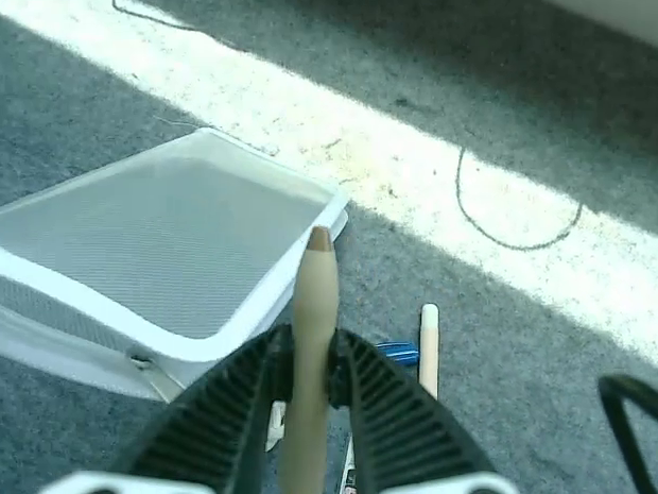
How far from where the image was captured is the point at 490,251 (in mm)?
343

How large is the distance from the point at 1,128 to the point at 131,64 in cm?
10.8

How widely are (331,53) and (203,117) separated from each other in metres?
0.113

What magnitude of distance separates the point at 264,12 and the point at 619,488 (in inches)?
16.90

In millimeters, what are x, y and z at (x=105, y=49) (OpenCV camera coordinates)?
(-177, -156, 384)

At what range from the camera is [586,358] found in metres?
0.323

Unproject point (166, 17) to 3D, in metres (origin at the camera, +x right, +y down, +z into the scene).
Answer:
(-0.131, -0.185, 0.391)

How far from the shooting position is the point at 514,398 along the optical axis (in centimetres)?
31.7

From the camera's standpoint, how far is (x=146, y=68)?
380mm

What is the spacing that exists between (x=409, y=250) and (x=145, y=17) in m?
0.282

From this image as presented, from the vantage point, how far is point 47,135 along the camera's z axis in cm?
36.7

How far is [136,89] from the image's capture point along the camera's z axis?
376 mm

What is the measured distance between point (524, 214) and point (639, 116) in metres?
0.125

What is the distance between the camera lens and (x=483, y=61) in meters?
0.381

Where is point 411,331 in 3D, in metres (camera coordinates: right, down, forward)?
(0.057, 0.059, 0.329)

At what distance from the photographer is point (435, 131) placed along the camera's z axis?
14.44 inches

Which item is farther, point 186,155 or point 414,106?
point 414,106

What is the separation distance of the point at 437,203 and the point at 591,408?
173 millimetres

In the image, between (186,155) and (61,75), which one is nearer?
(186,155)

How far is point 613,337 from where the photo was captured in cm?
32.7
